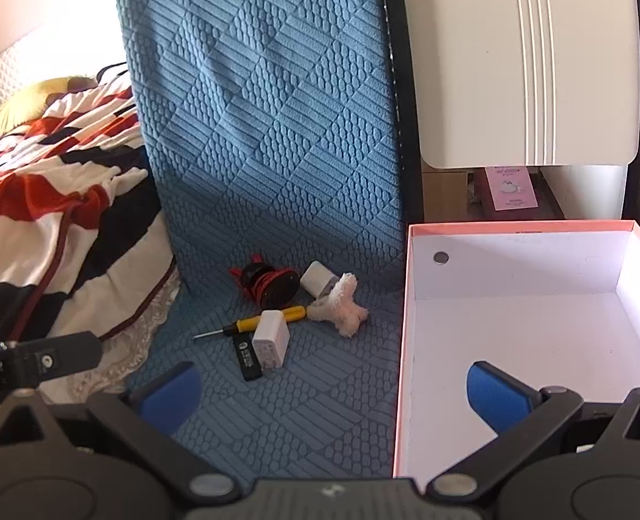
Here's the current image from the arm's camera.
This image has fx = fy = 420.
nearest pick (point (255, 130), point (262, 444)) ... Point (262, 444)
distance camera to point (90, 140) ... 78.0 centimetres
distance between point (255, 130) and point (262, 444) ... 38.5 centimetres
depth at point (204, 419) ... 45.6 centimetres
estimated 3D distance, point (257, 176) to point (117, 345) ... 30.2 centimetres
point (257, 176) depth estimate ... 55.8 centimetres
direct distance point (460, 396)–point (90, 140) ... 85.1 centimetres
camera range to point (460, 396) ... 42.5 centimetres
